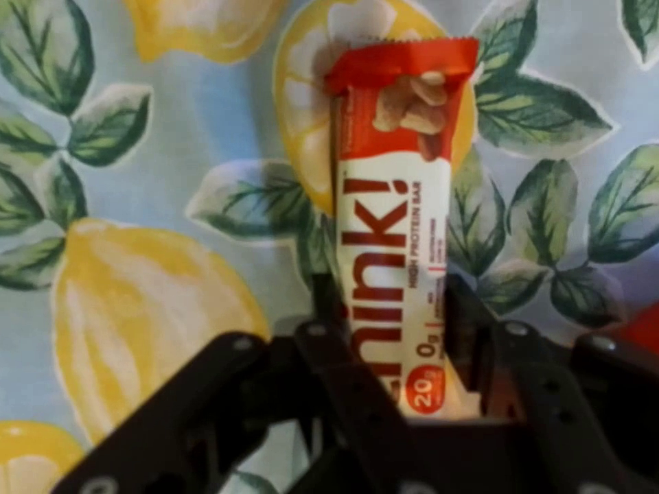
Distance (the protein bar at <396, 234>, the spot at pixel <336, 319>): 3.3 cm
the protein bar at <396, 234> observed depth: 15.5 cm
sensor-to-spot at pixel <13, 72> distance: 15.8 cm
